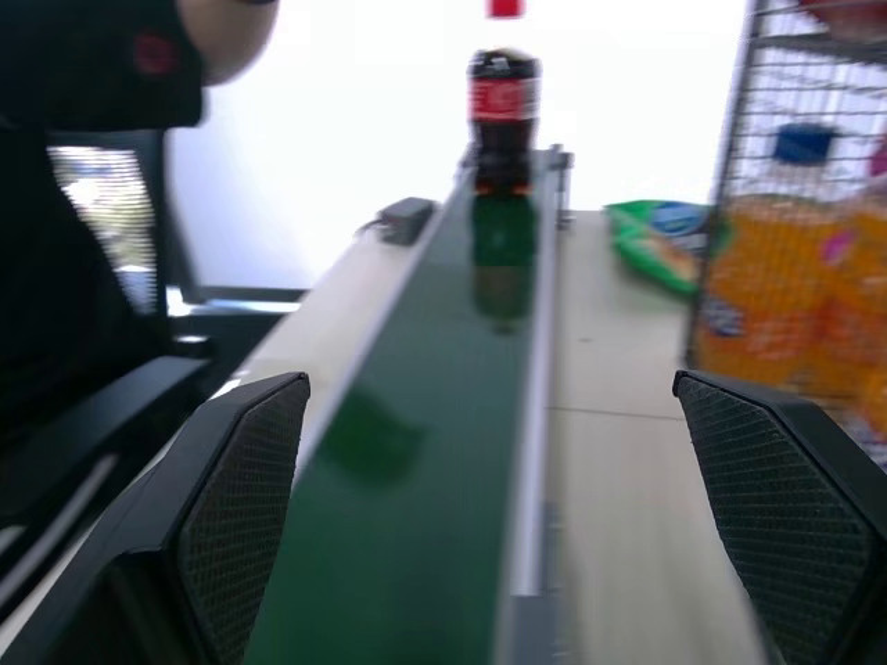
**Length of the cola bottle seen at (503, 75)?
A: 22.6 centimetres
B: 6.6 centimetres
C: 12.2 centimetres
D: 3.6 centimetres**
C

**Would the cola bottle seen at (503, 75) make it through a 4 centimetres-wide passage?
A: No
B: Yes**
A

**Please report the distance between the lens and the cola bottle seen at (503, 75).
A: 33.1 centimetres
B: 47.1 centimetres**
B

